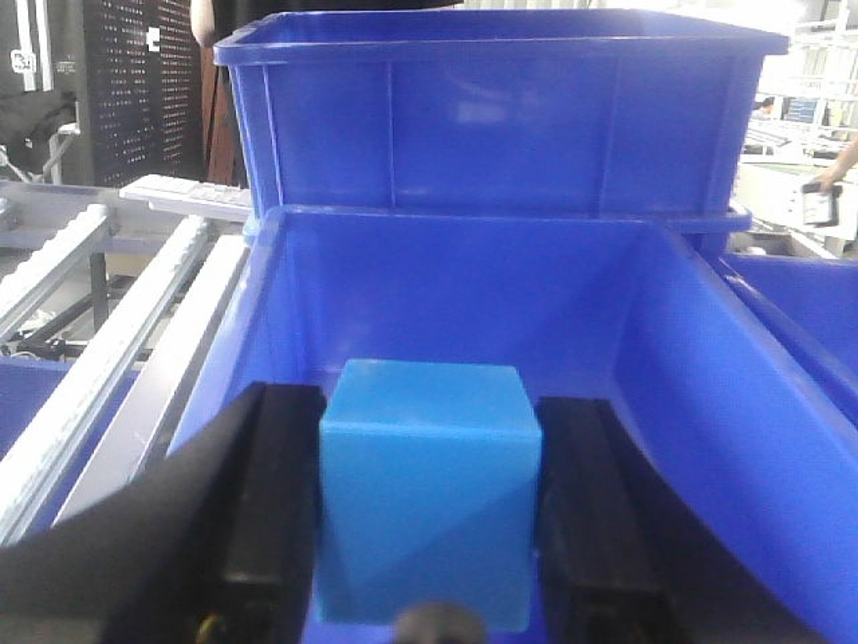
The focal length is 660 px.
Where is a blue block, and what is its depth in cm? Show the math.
Location: (429, 497)
Endpoints: (421, 601), (435, 363)
Size in pixels = sqrt((435 - 421)^2 + (601 - 363)^2) = 238 px
Physical size: about 4.2 cm
Depth = focal length * physical size / size in pixels = 660 * 4.2 / 238 = 11.6 cm
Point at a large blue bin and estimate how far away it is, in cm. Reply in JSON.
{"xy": [468, 289], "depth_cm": 60.6}
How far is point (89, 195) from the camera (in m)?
1.022
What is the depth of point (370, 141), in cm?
56.7
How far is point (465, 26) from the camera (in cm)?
81.0
